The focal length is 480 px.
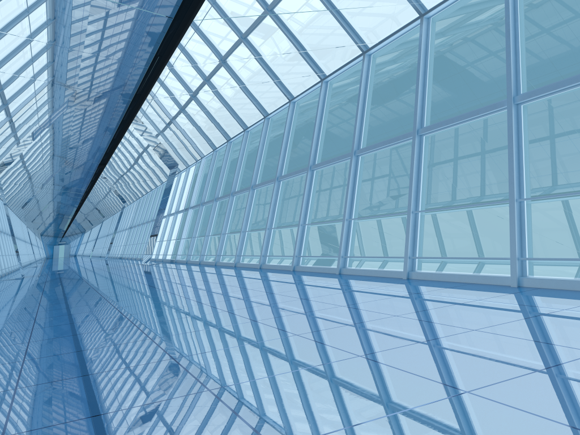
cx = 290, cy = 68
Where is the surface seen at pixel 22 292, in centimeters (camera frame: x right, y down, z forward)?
(-630, 530, 1132)

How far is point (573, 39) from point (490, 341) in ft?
203

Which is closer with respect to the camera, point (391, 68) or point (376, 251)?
point (376, 251)

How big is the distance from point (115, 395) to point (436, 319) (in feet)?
8.53

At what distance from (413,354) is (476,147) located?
50.6 meters

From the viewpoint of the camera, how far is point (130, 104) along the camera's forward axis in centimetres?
1034

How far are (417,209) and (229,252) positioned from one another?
25.3 m

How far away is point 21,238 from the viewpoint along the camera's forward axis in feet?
115

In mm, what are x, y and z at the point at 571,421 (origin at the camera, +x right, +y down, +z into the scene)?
(1114, 1400, 1899)

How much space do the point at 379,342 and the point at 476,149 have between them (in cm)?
5018

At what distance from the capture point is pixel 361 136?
392 inches

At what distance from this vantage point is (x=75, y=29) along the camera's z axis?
6.81 meters

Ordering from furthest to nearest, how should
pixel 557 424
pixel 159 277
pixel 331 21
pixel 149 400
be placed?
pixel 159 277 → pixel 331 21 → pixel 149 400 → pixel 557 424

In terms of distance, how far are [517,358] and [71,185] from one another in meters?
22.8

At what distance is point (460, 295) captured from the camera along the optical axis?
516 centimetres

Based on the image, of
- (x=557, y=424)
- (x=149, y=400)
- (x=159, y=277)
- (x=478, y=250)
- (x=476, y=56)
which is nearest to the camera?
(x=557, y=424)

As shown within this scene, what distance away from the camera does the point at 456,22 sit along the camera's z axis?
180ft

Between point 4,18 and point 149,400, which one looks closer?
point 149,400

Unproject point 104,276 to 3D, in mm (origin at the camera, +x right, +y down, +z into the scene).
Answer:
(-5725, 6439, 14800)

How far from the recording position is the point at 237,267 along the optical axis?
13.3 metres

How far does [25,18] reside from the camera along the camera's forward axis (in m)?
6.66

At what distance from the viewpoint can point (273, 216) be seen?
12.8 metres

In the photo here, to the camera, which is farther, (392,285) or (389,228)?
(389,228)
